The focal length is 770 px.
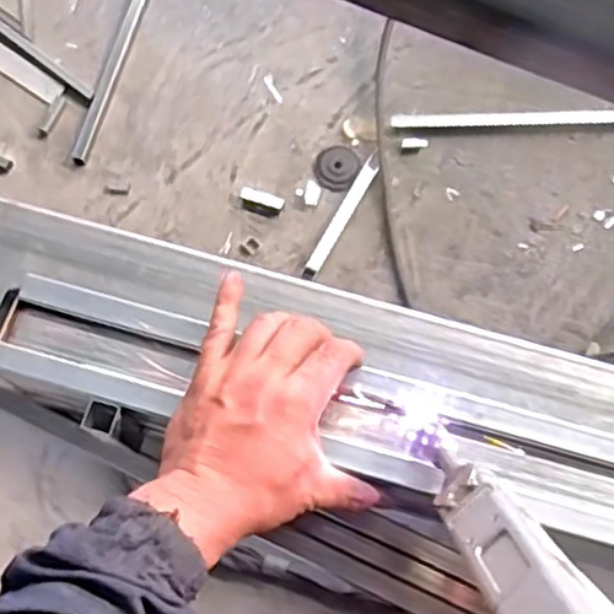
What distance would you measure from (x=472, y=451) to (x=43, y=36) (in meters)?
1.433

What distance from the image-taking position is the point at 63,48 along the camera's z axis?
1596 mm

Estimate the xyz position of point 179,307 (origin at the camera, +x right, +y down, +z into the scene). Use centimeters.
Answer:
(-9.9, 0.1, 60.2)

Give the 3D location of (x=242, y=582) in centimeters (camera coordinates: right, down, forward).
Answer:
(-11.3, 48.5, 132.4)

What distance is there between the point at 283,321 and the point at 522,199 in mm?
1139

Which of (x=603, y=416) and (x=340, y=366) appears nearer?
(x=340, y=366)

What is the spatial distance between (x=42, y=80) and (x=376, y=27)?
0.682 metres

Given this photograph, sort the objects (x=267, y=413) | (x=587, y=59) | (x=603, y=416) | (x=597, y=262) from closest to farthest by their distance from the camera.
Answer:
(x=267, y=413), (x=603, y=416), (x=587, y=59), (x=597, y=262)

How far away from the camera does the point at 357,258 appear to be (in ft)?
4.875

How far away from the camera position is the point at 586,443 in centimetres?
49.1

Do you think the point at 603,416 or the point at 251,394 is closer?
the point at 251,394

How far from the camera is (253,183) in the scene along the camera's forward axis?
5.035 feet

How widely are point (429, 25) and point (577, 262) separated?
764 mm

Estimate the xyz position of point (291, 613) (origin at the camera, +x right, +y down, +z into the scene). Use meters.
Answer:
(-0.027, 0.534, 1.306)

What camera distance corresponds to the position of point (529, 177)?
60.37 inches

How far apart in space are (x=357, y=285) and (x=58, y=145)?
0.656m

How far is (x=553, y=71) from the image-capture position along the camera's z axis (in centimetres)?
84.2

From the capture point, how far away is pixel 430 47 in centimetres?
157.2

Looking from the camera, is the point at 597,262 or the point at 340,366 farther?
the point at 597,262

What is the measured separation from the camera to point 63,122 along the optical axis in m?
1.551

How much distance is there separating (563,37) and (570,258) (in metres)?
0.729

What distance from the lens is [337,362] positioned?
0.470 metres

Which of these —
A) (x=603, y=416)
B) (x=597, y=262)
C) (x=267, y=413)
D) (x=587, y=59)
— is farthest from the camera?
(x=597, y=262)
